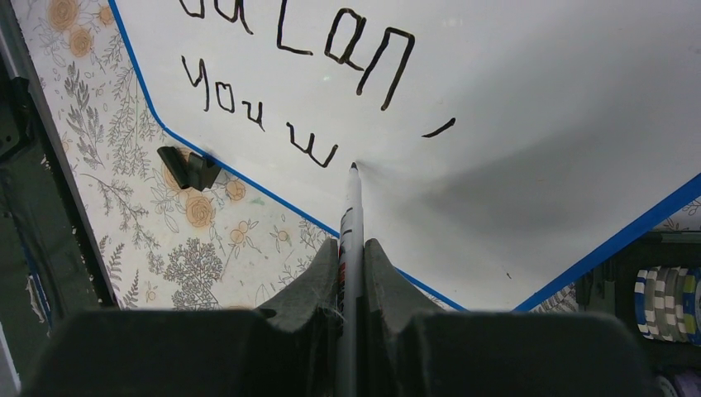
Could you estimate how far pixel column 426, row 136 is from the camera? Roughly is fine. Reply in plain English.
16 cm, roughly.
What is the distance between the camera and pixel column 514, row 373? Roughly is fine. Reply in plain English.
The depth is 3 cm.
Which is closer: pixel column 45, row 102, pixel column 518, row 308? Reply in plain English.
Pixel column 518, row 308 is nearer.
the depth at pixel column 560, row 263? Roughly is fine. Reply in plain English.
The depth is 17 cm.
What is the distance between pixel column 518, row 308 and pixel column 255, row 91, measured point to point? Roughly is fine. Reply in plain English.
Around 19 cm.
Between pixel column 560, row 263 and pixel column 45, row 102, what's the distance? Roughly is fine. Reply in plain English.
It comes to 47 cm.
